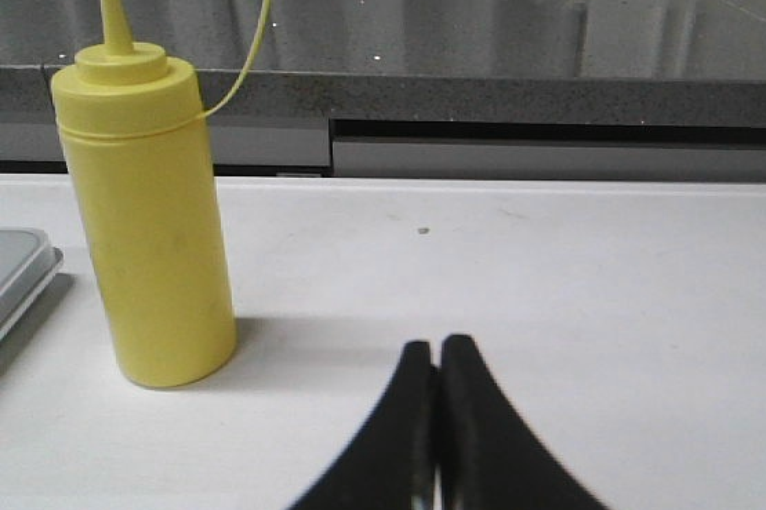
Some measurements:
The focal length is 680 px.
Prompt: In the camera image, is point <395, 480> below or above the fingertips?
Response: below

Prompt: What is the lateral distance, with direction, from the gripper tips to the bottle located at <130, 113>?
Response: 5.3 inches to the left

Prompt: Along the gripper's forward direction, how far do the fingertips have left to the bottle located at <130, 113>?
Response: 7.4 inches

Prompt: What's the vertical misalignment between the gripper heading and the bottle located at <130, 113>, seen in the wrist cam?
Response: 0.2 inches up

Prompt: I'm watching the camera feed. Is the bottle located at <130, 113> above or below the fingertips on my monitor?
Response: above

